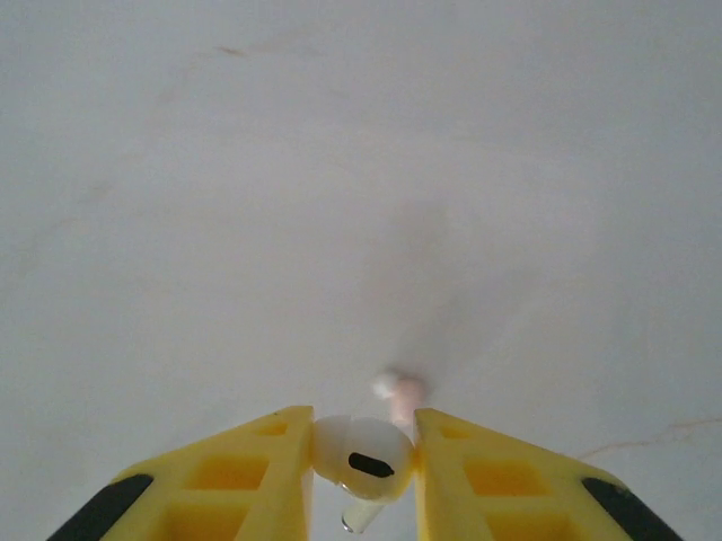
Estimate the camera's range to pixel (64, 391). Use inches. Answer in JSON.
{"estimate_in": 9.9}
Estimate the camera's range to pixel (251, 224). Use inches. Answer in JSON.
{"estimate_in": 8.9}
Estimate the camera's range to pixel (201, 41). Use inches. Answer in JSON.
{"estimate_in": 8.6}
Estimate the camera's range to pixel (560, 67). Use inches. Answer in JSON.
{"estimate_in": 7.9}
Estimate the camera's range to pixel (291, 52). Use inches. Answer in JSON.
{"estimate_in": 8.4}
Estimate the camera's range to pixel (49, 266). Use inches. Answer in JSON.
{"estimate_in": 9.6}
